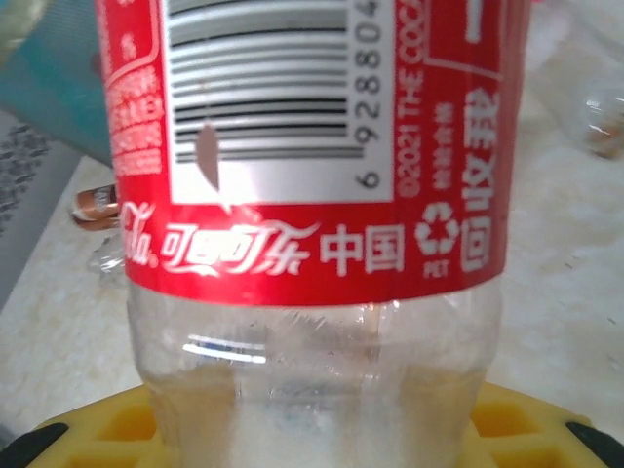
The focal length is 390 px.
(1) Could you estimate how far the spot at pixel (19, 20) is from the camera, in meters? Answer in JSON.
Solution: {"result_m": 0.310}
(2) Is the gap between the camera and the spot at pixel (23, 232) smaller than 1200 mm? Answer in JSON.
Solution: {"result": true}
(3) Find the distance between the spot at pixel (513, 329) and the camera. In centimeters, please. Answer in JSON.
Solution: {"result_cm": 25.1}
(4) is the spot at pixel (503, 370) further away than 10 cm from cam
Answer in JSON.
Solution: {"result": true}
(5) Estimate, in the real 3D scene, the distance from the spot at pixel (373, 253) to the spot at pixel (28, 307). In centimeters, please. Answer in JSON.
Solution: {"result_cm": 71.3}
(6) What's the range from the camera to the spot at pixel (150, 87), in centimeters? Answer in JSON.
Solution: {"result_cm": 6.1}
